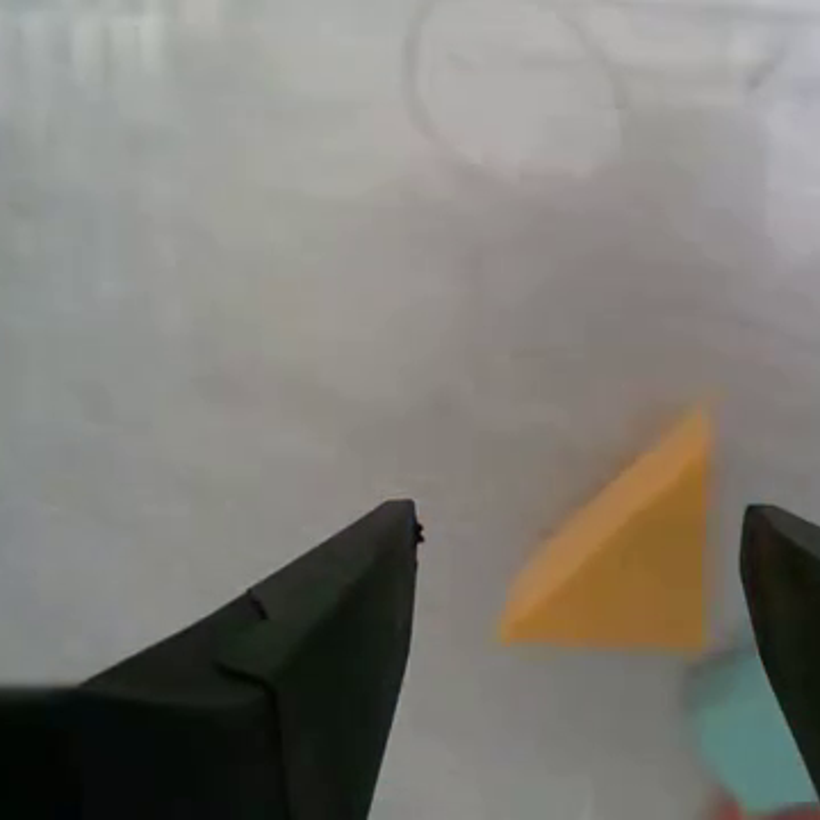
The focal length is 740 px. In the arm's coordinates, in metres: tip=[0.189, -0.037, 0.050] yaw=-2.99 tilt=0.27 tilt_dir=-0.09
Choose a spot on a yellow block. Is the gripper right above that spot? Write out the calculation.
Yellow block: pixel (607, 591)
Spot straight below the gripper: (634, 414)
Offset right in the picture ≈ 0.000 m
Offset up in the picture ≈ -0.026 m
Picture right, in the arm's axes = (cos(yaw), sin(yaw)) = (cos(-2.99), sin(-2.99)) = (-0.989, -0.151)
Picture up, in the arm's axes = (-sin(yaw), cos(yaw)) = (0.151, -0.989)
Move = offset right · picture right + offset up · picture up = 0.000 · (-0.989, -0.151) + (-0.026) · (0.151, -0.989) = (-0.004, 0.026) m
New position = tip + move = (0.189, -0.037) + (-0.004, 0.026) = (0.185, -0.011) m
Distance to move = √((-0.004)² + 0.026²) = 0.026 m
Lined up (within 0.02 m)? 0.026 ≥ 0.02, so no
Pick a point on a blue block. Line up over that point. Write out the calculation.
Blue block: pixel (734, 714)
Spot straight below the gripper: (634, 414)
Offset right in the picture ≈ 0.028 m
Offset up in the picture ≈ -0.064 m
Picture right, in the arm's axes = (cos(yaw), sin(yaw)) = (cos(-2.99), sin(-2.99)) = (-0.989, -0.151)
Picture up, in the arm's axes = (-sin(yaw), cos(yaw)) = (0.151, -0.989)
Move = offset right · picture right + offset up · picture up = 0.028 · (-0.989, -0.151) + (-0.064) · (0.151, -0.989) = (-0.037, 0.059) m
New position = tip + move = (0.189, -0.037) + (-0.037, 0.059) = (0.152, 0.022) m
Distance to move = √((-0.037)² + 0.059²) = 0.070 m
Lined up before the move (within 0.02 m)? 0.070 ≥ 0.02, so no
